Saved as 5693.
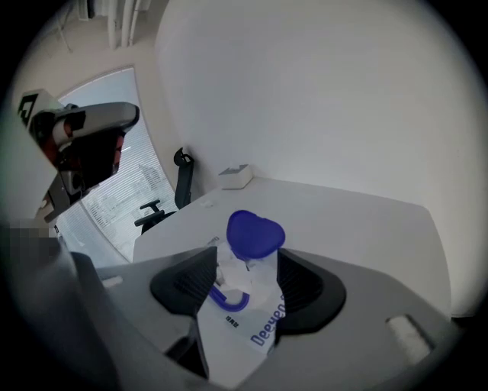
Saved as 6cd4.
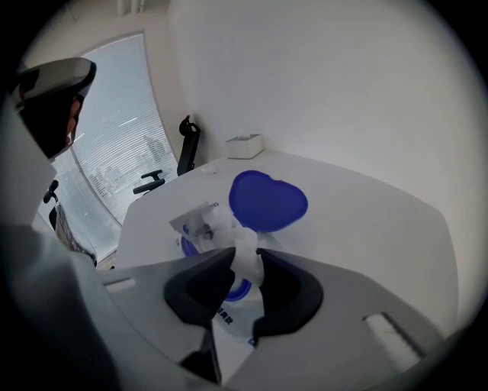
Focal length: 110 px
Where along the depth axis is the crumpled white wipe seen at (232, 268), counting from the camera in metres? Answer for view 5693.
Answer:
0.141 m
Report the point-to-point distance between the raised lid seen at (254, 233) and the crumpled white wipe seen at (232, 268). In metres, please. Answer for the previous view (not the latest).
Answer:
0.067 m
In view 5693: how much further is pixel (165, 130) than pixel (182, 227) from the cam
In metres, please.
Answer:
0.653 m
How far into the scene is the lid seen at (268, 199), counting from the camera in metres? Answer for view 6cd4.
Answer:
0.144 m
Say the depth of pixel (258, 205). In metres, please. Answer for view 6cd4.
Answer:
0.145 m
